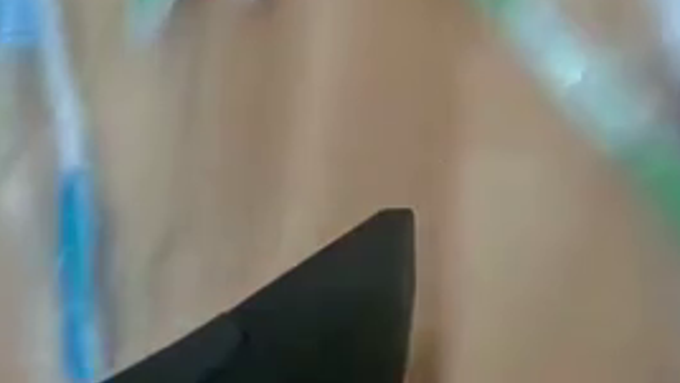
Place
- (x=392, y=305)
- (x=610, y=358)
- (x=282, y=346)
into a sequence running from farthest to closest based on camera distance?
(x=610, y=358) → (x=392, y=305) → (x=282, y=346)

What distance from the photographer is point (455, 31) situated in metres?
0.24

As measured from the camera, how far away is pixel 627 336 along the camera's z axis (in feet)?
0.71

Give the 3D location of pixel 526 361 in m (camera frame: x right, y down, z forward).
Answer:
(0.050, 0.045, 0.220)

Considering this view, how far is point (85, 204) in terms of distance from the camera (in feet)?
0.79

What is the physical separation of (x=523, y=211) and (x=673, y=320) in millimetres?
51

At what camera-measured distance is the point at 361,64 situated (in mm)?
240

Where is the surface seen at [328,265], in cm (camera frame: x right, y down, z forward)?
(-0.1, 0.7, 8.8)

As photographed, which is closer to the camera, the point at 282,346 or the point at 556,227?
the point at 282,346

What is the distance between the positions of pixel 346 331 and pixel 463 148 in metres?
0.16

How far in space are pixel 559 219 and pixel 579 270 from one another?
15 mm

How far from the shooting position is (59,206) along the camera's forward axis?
0.796 ft

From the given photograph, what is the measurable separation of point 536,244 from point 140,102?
117mm

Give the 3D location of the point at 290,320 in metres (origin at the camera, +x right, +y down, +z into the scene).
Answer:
(-0.004, 0.011, 0.075)

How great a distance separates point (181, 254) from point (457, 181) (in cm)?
7.6

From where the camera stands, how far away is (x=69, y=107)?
248mm

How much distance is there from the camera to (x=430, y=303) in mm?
226

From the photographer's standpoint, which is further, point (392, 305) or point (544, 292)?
point (544, 292)

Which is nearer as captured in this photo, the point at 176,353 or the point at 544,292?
the point at 176,353

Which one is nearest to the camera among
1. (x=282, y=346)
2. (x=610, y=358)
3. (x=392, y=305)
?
(x=282, y=346)

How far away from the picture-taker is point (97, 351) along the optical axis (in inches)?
9.22

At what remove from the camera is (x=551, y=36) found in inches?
9.22

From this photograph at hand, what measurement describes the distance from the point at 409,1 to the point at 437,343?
98 millimetres
